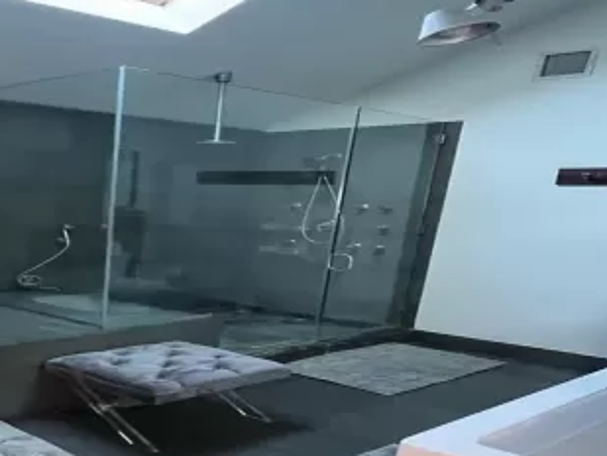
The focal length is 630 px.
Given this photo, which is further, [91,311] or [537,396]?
[91,311]

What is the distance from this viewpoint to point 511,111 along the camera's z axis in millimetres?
5050

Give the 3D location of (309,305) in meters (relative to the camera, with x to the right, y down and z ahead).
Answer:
(0.02, 0.64, 5.13)

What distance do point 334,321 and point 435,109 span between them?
6.15ft

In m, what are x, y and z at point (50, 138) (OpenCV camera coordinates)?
(-1.67, -0.59, 3.97)

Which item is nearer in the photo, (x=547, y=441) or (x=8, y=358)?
(x=547, y=441)

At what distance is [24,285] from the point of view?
3921mm

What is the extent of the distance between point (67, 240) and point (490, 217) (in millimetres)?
3186

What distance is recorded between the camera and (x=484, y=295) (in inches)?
204

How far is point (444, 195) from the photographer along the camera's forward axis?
5379 millimetres

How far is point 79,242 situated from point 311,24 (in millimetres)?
2002

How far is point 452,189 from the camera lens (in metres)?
5.33

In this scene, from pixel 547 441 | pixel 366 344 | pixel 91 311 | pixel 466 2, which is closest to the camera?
pixel 547 441

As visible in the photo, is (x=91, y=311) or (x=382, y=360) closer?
(x=91, y=311)

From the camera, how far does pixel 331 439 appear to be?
292 cm

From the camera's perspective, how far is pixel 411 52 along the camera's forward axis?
490 cm

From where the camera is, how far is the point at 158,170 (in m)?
4.19

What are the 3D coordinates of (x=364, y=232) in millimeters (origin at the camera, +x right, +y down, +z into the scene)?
(456, 53, 5258)

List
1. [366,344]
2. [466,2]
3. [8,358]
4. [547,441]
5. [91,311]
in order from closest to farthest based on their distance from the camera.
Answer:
[547,441]
[8,358]
[91,311]
[466,2]
[366,344]

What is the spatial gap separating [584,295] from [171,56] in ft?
10.8

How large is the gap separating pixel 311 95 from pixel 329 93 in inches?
6.6

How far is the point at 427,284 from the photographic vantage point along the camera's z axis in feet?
17.8

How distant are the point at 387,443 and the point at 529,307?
7.89 feet
